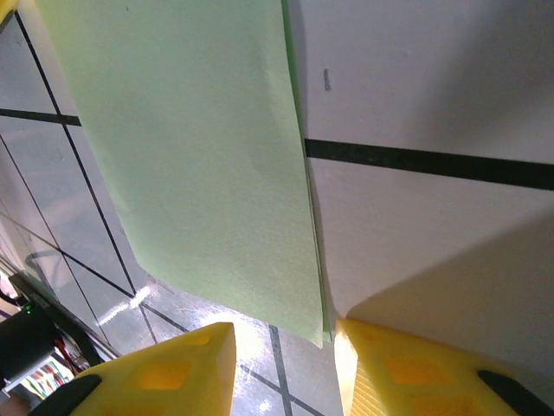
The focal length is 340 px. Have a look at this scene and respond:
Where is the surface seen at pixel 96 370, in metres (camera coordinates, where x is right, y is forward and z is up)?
(-0.036, 0.067, -0.032)

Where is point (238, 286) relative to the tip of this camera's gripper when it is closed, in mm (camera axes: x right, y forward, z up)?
(-15, 22, 9)

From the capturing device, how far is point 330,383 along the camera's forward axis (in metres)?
0.109

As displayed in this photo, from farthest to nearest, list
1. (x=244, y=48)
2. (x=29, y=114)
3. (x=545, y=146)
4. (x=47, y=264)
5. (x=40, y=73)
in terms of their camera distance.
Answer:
(x=47, y=264) > (x=29, y=114) > (x=40, y=73) > (x=244, y=48) > (x=545, y=146)

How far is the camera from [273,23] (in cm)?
6.3

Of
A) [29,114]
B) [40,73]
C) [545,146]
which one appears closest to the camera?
[545,146]

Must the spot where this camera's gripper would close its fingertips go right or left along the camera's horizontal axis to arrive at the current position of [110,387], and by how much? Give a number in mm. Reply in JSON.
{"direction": "left", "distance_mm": 32}

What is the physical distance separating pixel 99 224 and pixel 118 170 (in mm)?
54

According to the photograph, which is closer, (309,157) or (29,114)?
(309,157)

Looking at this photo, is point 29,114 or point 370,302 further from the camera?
point 29,114

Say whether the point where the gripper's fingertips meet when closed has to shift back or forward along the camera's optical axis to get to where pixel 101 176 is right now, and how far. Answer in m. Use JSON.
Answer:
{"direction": "forward", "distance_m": 0.049}

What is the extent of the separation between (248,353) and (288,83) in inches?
4.14

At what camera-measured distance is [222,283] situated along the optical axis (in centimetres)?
12.0

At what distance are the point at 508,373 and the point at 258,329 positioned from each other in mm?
76

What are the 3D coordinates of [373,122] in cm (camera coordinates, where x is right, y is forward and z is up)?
(1.7, 6.0, 1.6)

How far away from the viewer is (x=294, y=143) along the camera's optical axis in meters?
0.073

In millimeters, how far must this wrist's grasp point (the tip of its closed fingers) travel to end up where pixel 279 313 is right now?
15

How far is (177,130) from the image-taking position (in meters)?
0.096

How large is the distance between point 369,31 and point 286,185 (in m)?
0.037

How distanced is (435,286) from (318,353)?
50 mm

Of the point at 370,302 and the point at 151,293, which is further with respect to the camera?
the point at 151,293

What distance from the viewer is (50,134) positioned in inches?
6.10

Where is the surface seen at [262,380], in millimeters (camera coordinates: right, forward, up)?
(-6, 138, -68)

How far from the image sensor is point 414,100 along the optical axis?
0.179 ft

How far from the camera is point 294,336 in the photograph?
108mm

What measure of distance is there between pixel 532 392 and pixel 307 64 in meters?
0.076

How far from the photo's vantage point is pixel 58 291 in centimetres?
32.7
